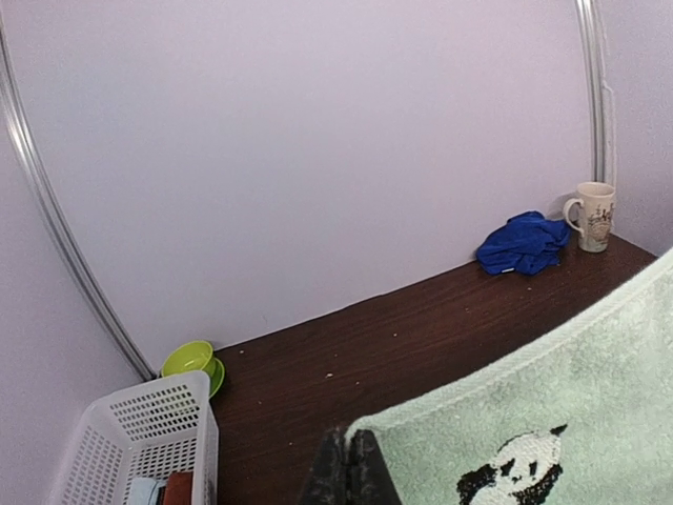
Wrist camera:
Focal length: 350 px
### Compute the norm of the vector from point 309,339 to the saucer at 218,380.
0.193 m

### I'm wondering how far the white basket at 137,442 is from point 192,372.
0.197 m

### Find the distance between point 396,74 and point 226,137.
0.320 m

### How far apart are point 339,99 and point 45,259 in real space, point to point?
0.594 m

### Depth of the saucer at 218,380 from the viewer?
0.595 m

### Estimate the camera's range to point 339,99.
0.569 m

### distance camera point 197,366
0.633 m

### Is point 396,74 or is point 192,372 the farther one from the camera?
Point 396,74

